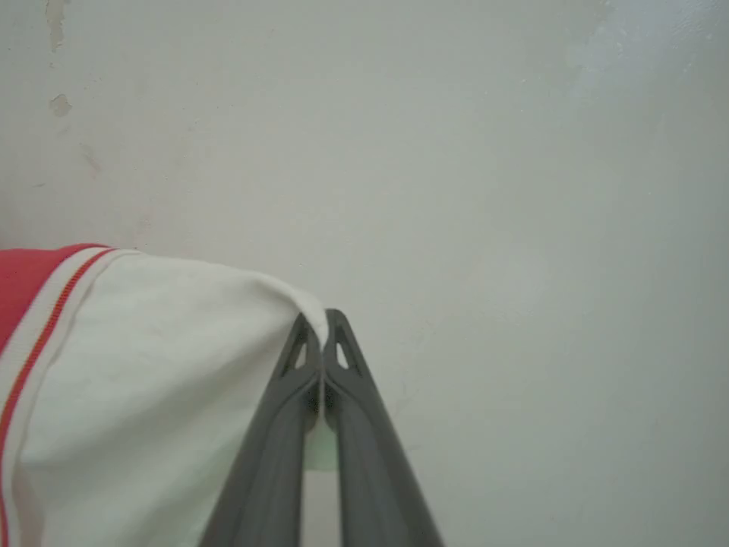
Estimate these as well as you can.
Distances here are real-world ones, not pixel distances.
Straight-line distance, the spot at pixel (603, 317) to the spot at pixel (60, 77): 48.4 centimeters.
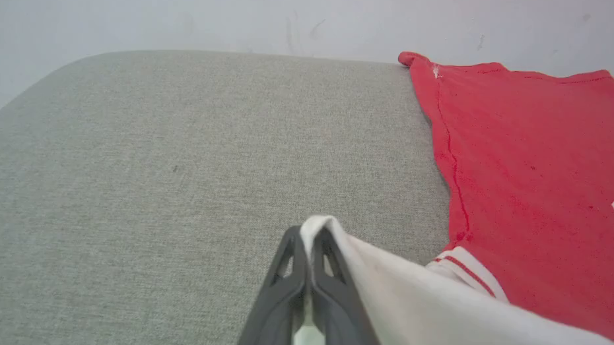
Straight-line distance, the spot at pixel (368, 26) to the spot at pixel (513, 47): 20.5 centimeters.
